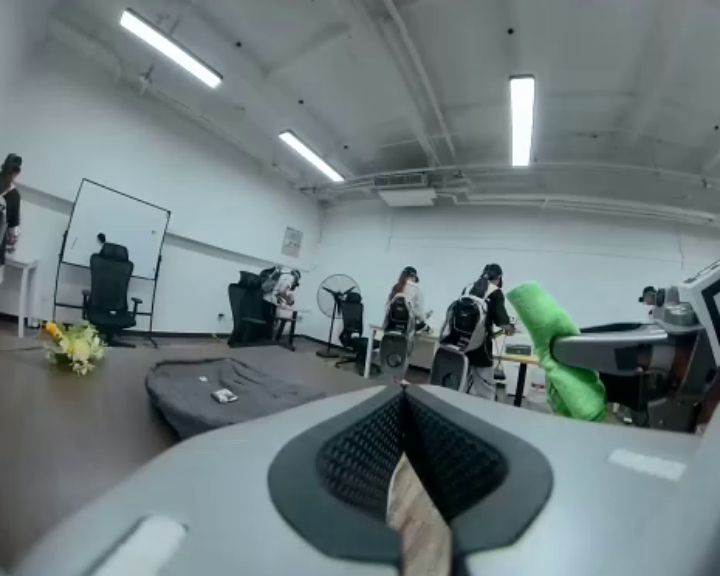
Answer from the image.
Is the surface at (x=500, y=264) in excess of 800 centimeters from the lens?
No
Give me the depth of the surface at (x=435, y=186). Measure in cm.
Roughly 324.1 centimeters
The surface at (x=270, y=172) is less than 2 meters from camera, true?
No
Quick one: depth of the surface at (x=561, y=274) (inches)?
Roughly 102.6 inches
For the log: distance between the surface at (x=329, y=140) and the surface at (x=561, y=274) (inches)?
Roughly 158.9 inches
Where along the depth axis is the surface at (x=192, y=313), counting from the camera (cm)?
Roughly 313.1 centimeters
